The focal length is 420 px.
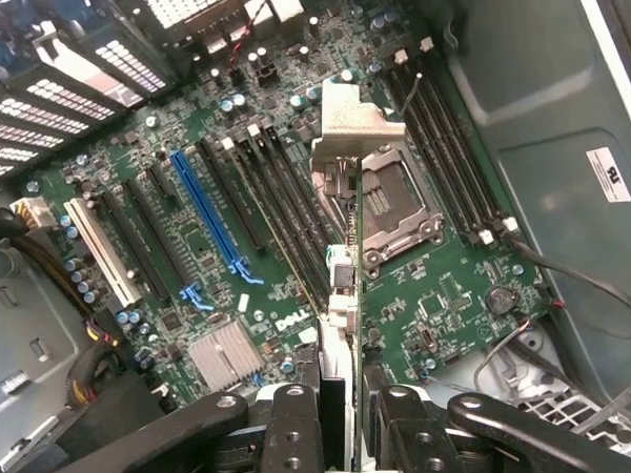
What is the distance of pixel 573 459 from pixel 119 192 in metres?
0.31

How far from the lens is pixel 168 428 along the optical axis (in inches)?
3.52

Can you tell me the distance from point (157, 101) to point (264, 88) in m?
0.08

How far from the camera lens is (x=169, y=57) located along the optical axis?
0.913 feet

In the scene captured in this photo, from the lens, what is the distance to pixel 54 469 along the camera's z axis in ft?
0.65

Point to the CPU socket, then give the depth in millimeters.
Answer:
[393, 208], 313 millimeters

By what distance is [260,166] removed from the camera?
30.4 cm

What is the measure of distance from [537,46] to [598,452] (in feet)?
0.69

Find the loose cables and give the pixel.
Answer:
(545, 365)

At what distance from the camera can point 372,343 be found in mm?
324

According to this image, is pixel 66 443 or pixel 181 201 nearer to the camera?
pixel 66 443

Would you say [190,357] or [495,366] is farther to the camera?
[495,366]

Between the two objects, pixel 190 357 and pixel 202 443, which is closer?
pixel 202 443

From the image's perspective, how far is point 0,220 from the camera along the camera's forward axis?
24.7cm

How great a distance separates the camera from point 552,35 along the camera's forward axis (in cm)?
20.6

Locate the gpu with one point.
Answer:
[341, 299]

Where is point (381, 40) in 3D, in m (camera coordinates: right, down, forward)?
(0.048, -0.144, 0.303)

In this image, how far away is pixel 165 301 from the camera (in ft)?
1.03

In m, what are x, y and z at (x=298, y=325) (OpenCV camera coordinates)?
(-0.013, 0.069, 0.320)

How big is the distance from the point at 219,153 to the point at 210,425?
242mm
